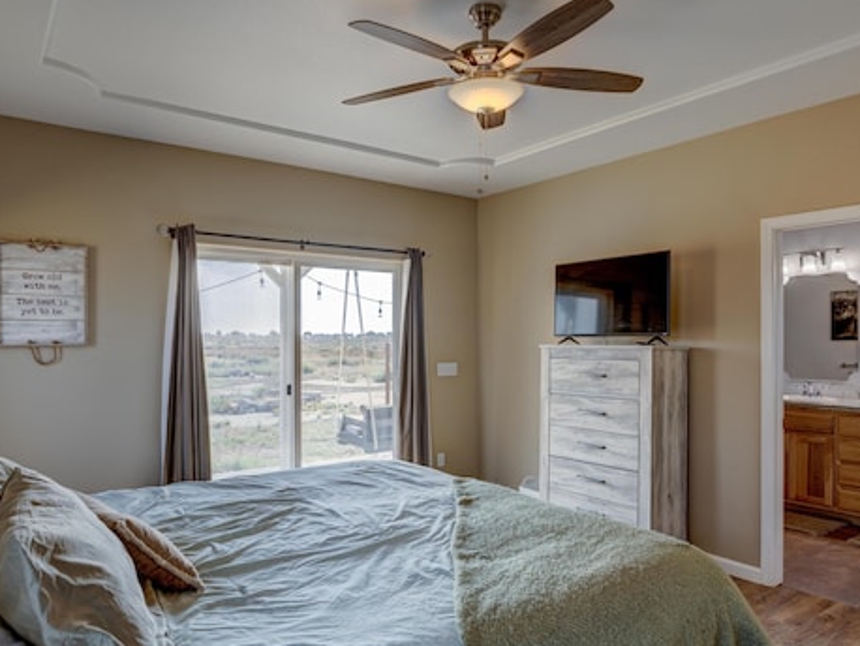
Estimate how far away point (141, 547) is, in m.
1.710
